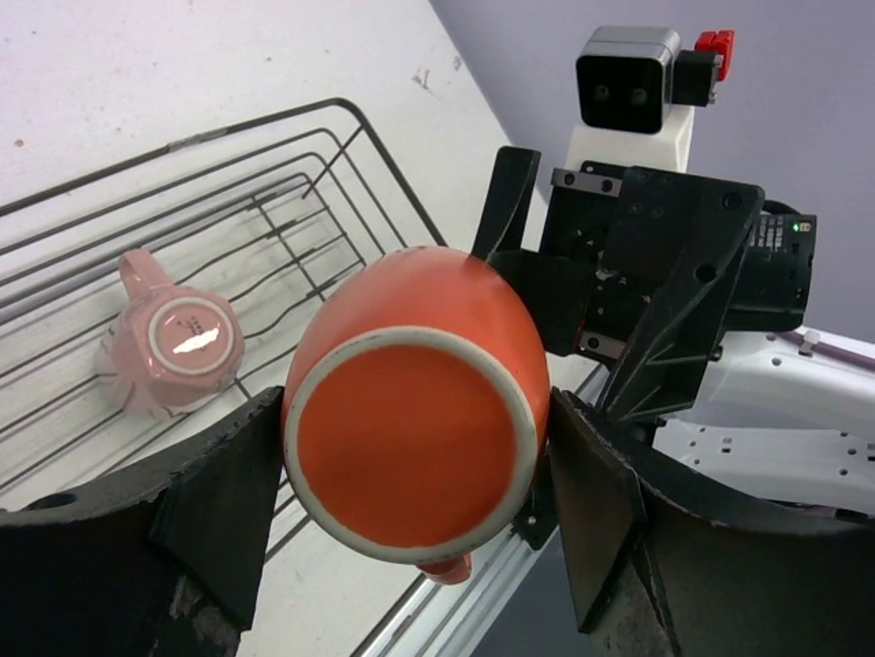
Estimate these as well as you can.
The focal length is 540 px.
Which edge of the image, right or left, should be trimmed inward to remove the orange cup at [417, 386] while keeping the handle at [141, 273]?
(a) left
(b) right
(b) right

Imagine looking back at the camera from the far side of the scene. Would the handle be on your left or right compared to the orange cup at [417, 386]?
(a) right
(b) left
(a) right

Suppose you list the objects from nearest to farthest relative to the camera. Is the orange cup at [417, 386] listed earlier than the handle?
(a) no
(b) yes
(b) yes

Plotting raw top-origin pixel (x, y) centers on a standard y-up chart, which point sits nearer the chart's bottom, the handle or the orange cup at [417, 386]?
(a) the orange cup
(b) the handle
(b) the handle

